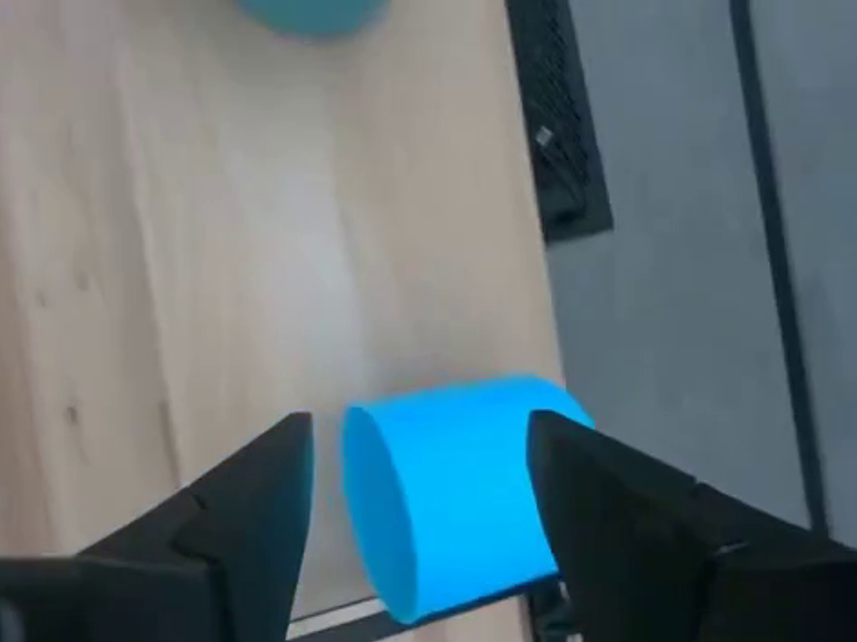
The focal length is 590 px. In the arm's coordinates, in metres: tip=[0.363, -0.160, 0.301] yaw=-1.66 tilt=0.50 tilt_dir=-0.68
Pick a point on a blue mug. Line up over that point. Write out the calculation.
Blue mug: pixel (457, 490)
Going straight down, the gripper lands at: (282, 389)
Offset right in the image: about 0.049 m
Offset up in the image: about -0.032 m
Image right, in the arm's axes = (cos(yaw), sin(yaw)) = (cos(-1.66), sin(-1.66)) = (-0.089, -0.996)
Image up, in the arm's axes = (-sin(yaw), cos(yaw)) = (0.996, -0.089)
Move = offset right * image right + offset up * image up = 0.049 * (-0.089, -0.996) + (-0.032) * (0.996, -0.089) = (-0.036, -0.046) m
Target = tip + move = (0.363, -0.160) + (-0.036, -0.046) = (0.327, -0.206) m
Length of the move = sqrt((-0.036)^2 + (-0.046)^2) = 0.058 m
Lined up before moving (within 0.02 m)? 0.058 >= 0.02, so no
